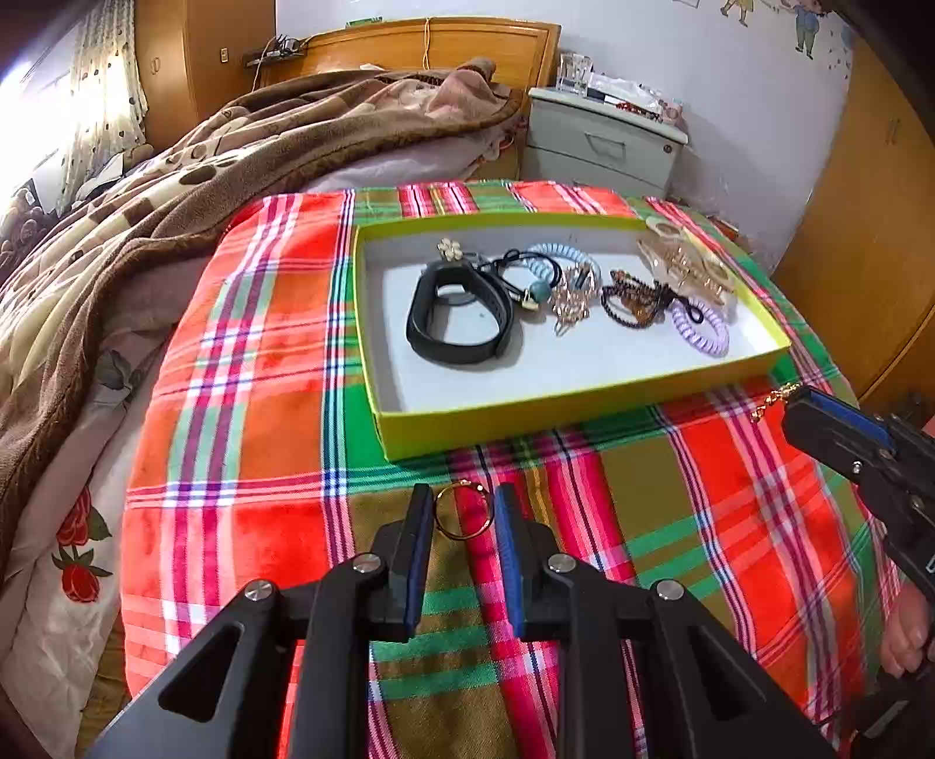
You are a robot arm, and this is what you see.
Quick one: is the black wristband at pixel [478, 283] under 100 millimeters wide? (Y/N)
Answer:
Y
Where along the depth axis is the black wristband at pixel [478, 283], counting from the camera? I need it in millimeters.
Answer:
198 millimeters
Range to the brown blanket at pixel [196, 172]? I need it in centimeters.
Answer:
45.6 centimeters
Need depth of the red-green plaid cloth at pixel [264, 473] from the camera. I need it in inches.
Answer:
5.4 inches
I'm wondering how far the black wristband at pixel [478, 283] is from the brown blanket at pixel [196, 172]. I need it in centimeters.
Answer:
71.3 centimeters
